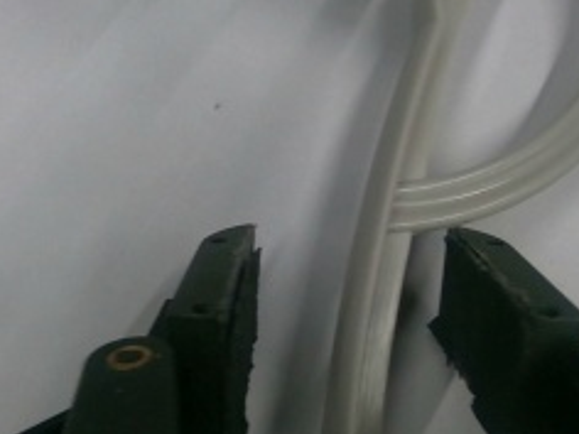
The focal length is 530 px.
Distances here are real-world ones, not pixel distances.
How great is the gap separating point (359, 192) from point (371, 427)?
53 millimetres

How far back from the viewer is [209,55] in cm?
13.7

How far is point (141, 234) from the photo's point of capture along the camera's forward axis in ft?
0.396

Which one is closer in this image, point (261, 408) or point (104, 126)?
point (261, 408)

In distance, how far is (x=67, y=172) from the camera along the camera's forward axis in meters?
0.127

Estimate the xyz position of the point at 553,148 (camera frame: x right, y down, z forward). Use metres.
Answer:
(0.058, -0.015, 0.115)

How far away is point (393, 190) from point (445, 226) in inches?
0.47

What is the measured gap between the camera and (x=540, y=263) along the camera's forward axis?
0.370 feet

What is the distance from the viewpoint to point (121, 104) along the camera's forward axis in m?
0.133

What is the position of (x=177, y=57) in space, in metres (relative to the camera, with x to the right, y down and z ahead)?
(-0.028, -0.040, 0.137)

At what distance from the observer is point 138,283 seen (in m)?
0.117

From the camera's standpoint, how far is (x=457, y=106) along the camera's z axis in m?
0.127

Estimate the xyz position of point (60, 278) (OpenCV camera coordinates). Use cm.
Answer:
(-5.0, 1.4, 11.8)

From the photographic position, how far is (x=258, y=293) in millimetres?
113

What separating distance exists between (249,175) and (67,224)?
0.043 metres

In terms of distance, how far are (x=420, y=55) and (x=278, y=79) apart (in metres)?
0.035

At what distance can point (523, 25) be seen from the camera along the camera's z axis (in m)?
0.134

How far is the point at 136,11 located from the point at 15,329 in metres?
0.085

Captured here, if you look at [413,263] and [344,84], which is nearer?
[413,263]

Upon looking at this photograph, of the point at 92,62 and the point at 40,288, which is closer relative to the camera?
the point at 40,288
